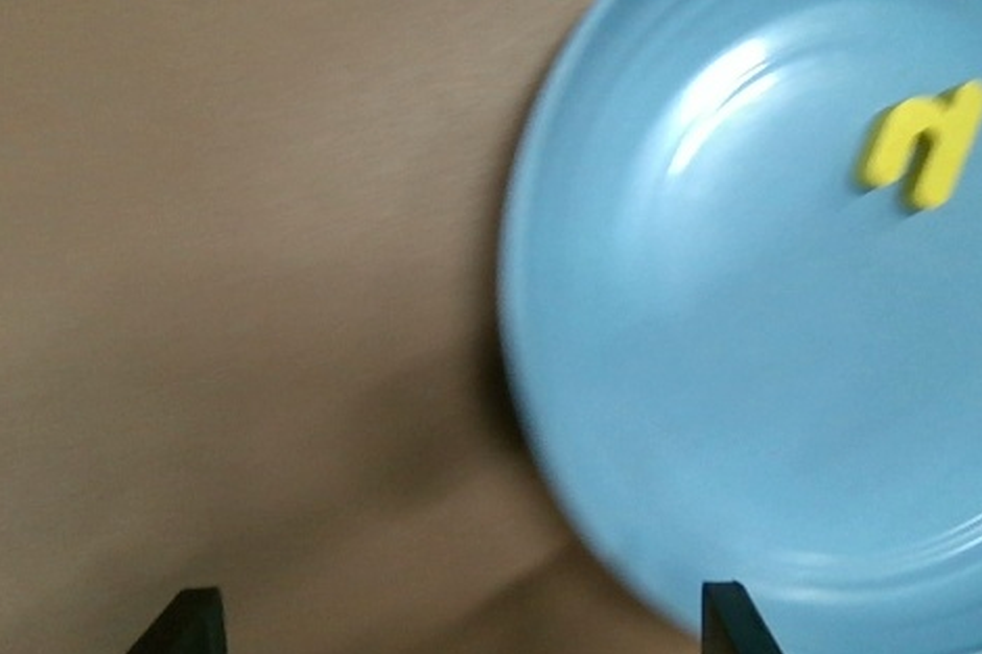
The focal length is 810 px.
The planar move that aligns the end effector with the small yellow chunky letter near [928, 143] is 4.5 inches right and 3.7 inches up.
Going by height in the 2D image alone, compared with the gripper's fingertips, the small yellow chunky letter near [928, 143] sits higher.
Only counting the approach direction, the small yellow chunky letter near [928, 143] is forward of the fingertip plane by 1.9 inches.
